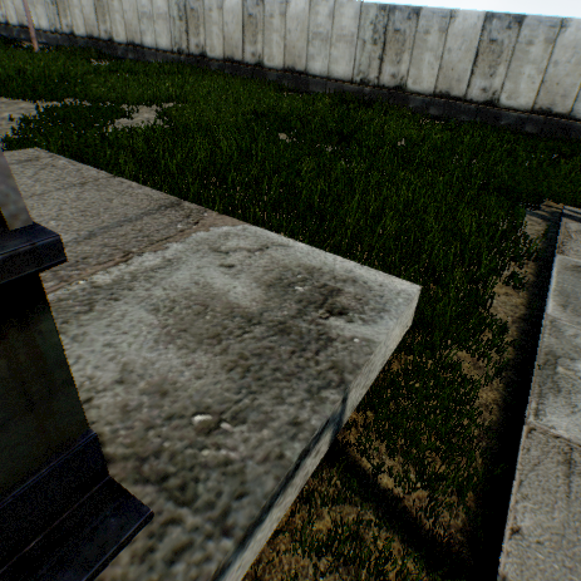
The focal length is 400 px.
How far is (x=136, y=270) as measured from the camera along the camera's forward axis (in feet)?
13.2

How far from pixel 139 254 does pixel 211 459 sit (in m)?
2.60

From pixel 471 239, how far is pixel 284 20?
54.9 ft

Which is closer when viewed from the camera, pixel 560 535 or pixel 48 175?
pixel 560 535

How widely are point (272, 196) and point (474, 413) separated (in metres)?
4.92

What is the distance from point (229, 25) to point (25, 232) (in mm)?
22191

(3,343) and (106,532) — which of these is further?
(106,532)

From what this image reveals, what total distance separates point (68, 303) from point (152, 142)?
652 centimetres

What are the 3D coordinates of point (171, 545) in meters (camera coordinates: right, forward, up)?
(-0.57, 2.01, -1.23)

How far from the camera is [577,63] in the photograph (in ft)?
41.7

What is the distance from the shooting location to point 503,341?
14.7 ft

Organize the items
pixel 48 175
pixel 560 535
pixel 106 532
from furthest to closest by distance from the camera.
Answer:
pixel 48 175
pixel 560 535
pixel 106 532

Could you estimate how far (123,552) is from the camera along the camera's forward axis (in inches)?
78.1

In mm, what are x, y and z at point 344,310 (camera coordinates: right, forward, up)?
(505, 3668, -181)

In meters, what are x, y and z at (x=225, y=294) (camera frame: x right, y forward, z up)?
(-0.60, 3.78, -0.03)

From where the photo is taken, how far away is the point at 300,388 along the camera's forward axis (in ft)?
9.42

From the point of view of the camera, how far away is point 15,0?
27500 millimetres

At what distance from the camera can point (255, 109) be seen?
13.7m

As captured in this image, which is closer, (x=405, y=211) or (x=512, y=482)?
(x=512, y=482)

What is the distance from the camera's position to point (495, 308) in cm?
503

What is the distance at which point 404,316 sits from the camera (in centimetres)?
386

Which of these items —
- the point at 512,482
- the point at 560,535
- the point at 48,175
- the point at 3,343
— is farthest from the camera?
the point at 48,175

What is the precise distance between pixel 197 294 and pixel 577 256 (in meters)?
5.84
